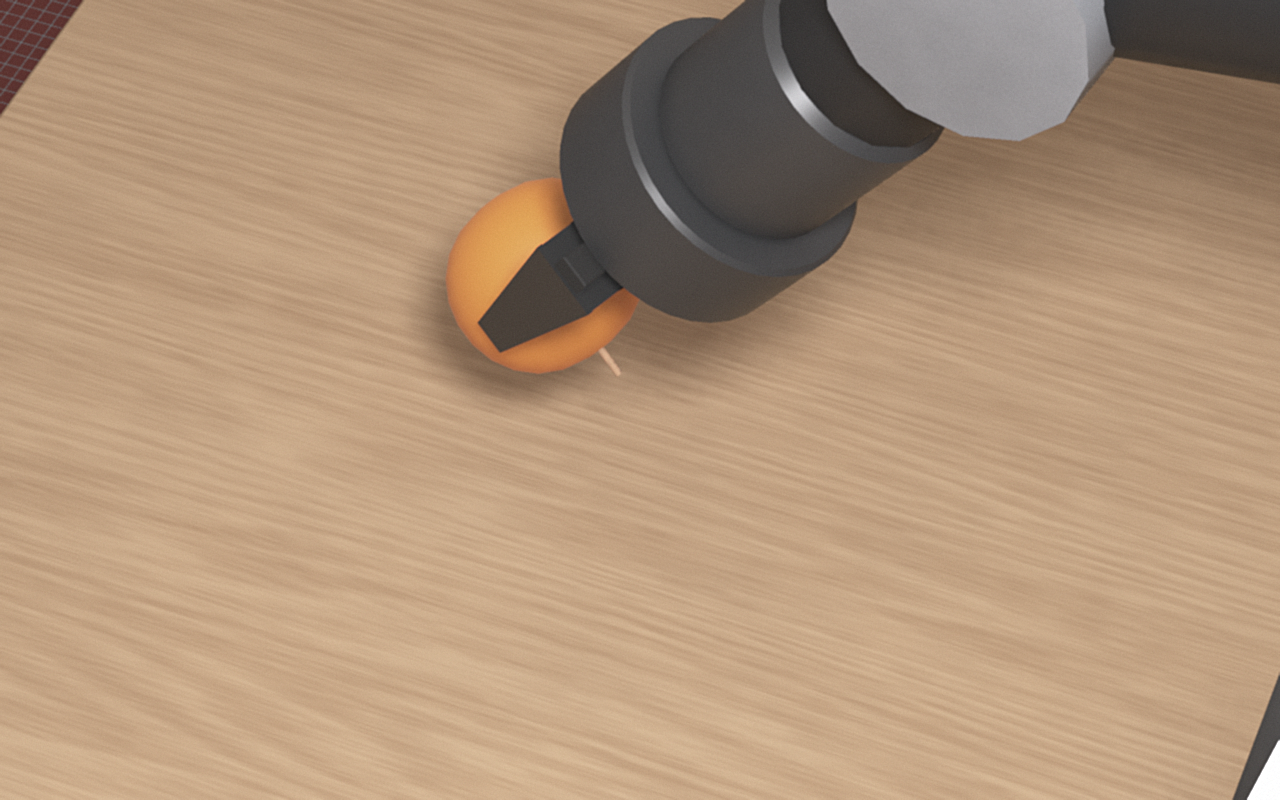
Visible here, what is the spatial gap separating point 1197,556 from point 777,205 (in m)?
0.241

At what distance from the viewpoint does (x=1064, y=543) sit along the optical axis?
0.926 m

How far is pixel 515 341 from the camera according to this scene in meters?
0.843

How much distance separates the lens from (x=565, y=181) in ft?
2.623

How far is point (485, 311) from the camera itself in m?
0.855

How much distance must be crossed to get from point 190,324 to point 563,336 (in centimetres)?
18.0

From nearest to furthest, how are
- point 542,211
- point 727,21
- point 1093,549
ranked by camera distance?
point 727,21 → point 542,211 → point 1093,549

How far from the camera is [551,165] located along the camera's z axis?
3.374 feet

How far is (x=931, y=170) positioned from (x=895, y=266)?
5.1cm

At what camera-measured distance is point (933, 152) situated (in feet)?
3.406

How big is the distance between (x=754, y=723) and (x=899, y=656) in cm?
5.4

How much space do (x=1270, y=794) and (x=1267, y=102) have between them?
0.610 m

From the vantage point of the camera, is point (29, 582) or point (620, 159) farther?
point (29, 582)

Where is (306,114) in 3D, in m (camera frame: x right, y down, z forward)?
(-0.125, -0.107, 1.042)

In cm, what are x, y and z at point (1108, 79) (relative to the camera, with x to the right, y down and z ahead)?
(17.9, -12.3, 106.5)

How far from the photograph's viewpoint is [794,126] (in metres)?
0.739

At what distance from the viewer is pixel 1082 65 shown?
0.664 metres

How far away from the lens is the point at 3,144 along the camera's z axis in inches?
40.46

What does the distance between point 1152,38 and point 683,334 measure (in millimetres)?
343

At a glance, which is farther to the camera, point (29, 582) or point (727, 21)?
point (29, 582)

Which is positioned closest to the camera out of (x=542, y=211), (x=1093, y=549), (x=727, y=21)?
(x=727, y=21)

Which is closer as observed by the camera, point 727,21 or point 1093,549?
point 727,21

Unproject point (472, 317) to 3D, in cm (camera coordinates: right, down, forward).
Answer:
(-5.2, -2.6, 86.0)
